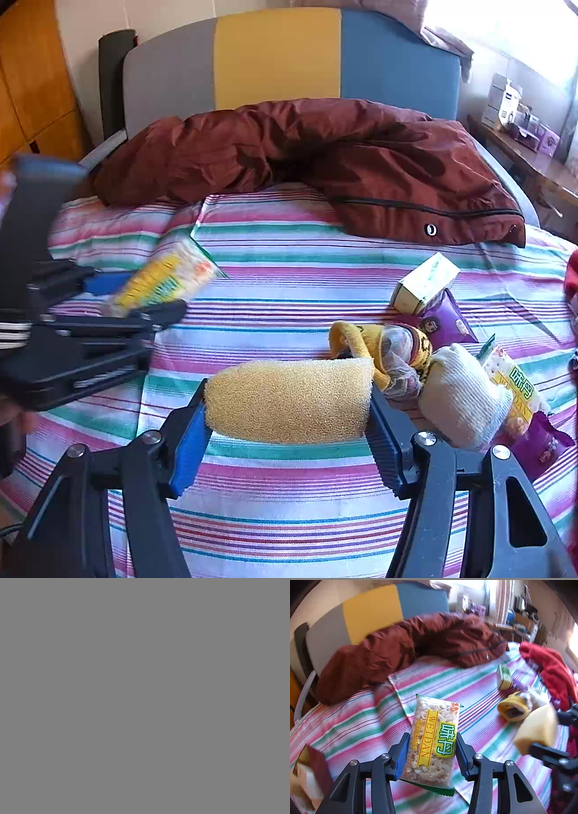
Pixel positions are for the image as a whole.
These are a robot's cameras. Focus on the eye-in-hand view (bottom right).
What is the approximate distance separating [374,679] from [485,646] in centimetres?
33.1

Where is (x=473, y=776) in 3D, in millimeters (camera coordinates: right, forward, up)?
(30, 63, -50)

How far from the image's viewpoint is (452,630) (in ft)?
0.817

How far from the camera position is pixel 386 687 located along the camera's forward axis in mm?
225

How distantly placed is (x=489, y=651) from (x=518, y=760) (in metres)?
0.314

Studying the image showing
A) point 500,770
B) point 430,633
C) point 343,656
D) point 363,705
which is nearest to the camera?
point 500,770

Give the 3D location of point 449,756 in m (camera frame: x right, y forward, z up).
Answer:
(0.017, 0.096, -0.048)

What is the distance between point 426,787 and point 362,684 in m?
0.217

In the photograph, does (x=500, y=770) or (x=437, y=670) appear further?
(x=437, y=670)

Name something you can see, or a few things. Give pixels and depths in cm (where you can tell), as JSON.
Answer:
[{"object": "clear cracker packet", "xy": [434, 738]}, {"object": "striped cloth", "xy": [362, 723], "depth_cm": 18.0}]

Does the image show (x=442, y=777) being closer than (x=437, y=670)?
Yes

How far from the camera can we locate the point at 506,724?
0.574ft

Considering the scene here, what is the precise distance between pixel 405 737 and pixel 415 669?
0.195 meters

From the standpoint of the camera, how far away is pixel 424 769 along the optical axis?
8.9 cm

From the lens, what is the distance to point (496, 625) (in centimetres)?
60.4

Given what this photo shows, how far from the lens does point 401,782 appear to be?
0.128m

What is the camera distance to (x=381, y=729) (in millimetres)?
183

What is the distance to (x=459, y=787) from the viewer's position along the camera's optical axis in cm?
12.0
